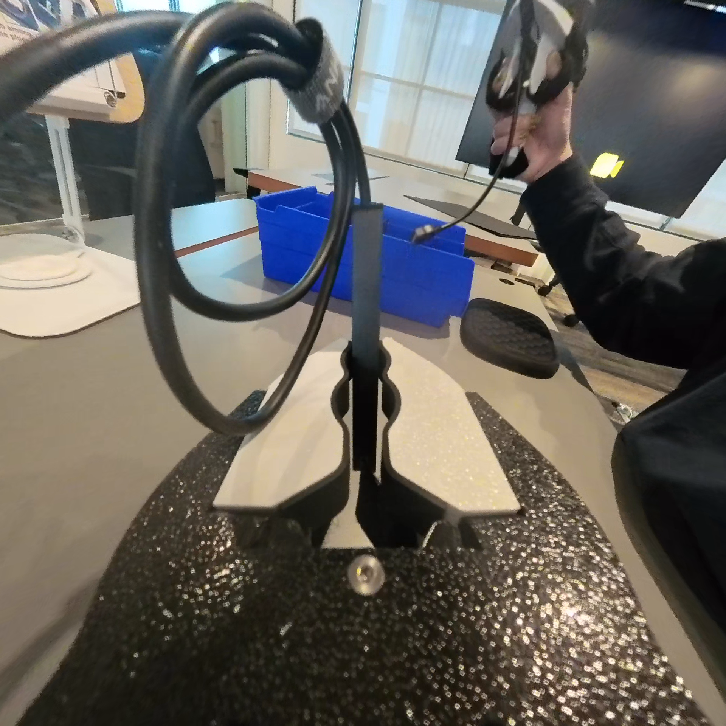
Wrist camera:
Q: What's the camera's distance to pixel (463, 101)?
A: It's roughly 321.6cm from the lens.
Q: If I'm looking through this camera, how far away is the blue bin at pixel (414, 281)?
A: Around 39.1cm.
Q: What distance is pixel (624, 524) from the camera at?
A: Roughly 22.7cm from the viewpoint.
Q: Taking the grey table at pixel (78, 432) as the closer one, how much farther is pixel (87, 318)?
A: 8.6cm, approximately.
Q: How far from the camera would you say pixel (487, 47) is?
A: About 295.8cm from the camera.
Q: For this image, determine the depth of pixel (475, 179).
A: Pixel (475, 179) sits about 352.0cm away.
